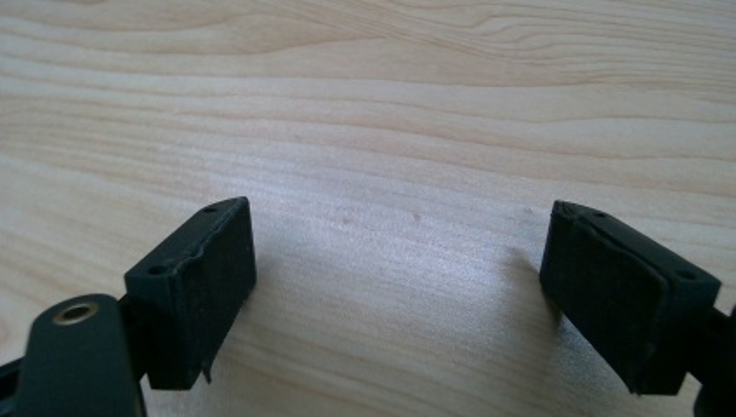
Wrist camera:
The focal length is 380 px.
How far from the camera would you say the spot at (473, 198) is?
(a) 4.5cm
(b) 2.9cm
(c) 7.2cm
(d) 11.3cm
(d) 11.3cm
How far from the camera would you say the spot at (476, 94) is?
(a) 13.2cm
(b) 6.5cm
(a) 13.2cm
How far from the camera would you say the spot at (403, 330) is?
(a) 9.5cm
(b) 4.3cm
(a) 9.5cm
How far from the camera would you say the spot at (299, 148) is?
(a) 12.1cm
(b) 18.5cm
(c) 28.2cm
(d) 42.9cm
(a) 12.1cm
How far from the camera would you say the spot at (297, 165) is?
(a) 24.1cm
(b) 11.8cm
(b) 11.8cm
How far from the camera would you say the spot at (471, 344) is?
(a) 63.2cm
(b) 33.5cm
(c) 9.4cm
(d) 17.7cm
(c) 9.4cm
